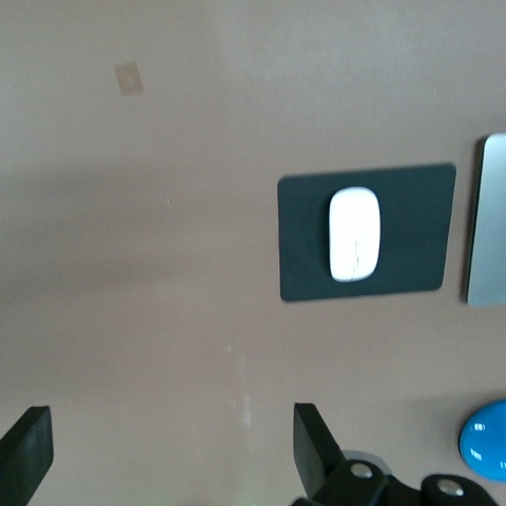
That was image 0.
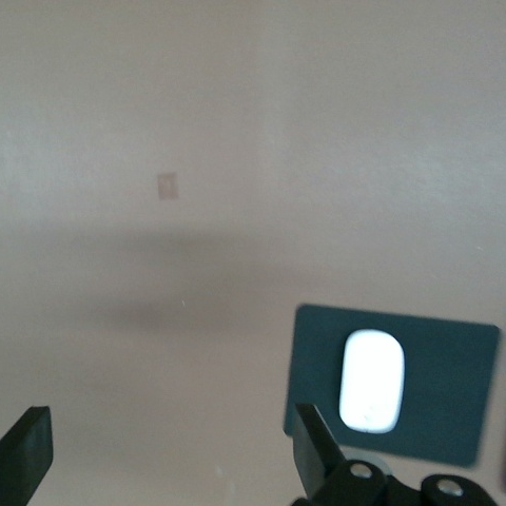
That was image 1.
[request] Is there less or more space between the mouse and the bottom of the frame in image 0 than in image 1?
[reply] More
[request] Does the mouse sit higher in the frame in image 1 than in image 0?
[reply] No
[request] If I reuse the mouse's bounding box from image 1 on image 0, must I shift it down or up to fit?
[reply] Up
